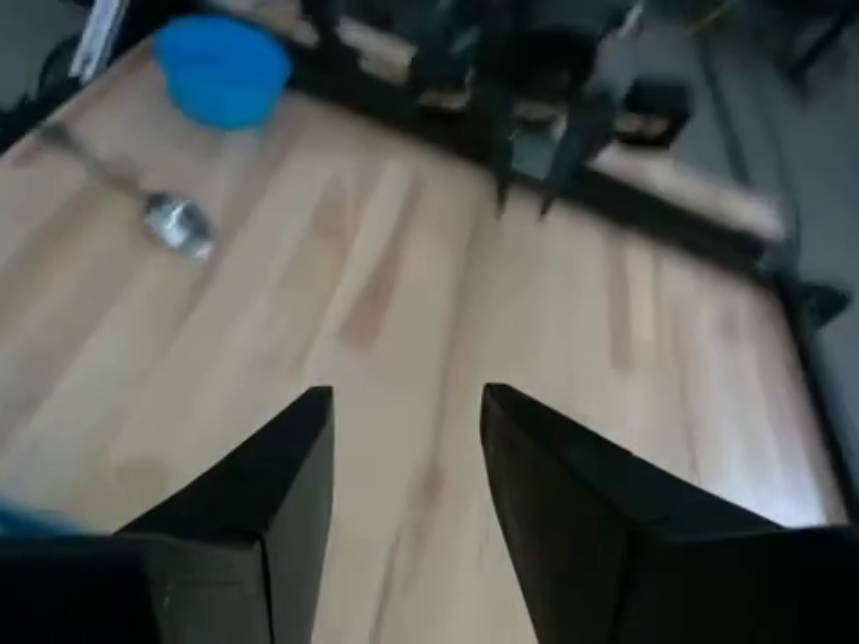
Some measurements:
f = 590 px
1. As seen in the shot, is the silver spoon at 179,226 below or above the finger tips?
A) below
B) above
B
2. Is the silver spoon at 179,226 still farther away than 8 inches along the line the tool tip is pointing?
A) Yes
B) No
A
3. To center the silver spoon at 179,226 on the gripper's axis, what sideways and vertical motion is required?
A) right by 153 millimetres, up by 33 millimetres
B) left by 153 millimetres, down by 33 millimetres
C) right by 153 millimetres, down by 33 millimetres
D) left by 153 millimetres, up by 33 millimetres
B
